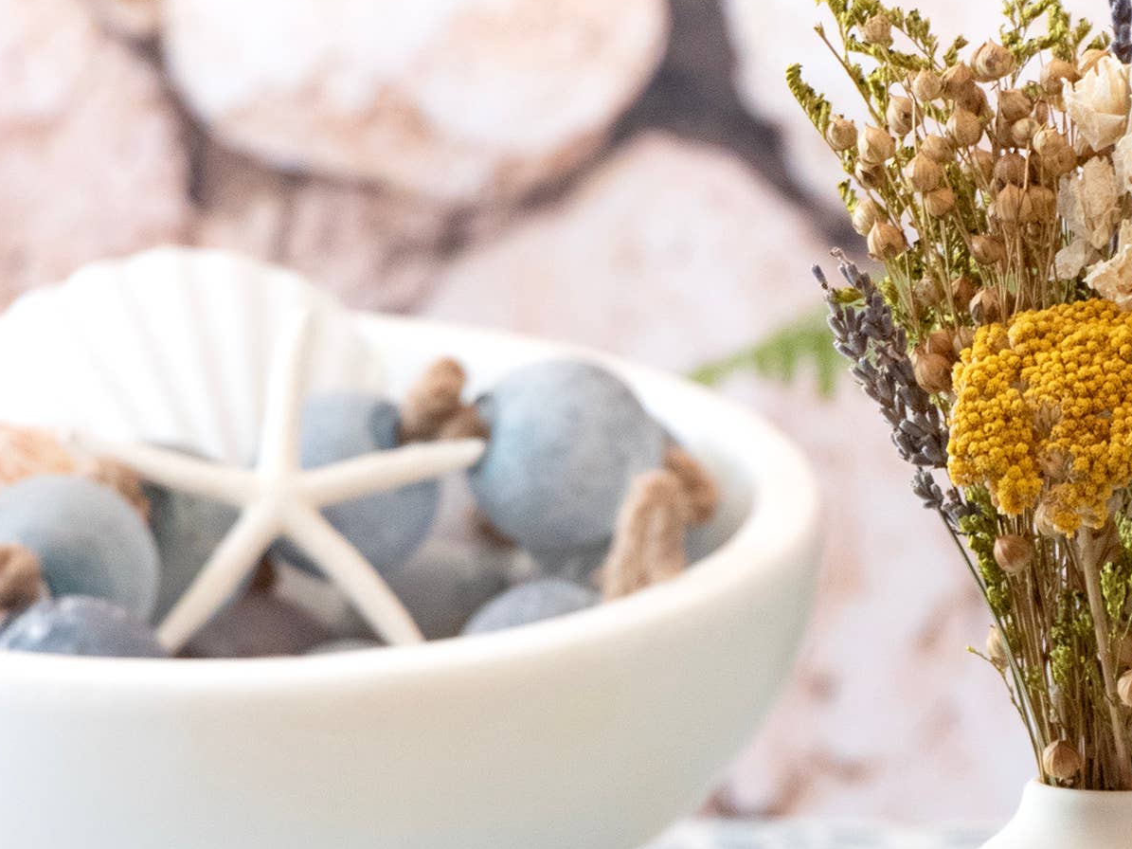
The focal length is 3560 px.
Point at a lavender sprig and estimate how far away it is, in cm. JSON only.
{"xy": [885, 366], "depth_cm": 58.1}
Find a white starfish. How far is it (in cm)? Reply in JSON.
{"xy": [290, 498], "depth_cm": 82.0}
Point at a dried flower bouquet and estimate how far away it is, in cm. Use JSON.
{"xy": [1086, 330], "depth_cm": 56.2}
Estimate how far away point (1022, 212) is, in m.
0.564
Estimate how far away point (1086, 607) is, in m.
0.587
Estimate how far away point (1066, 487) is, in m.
0.561
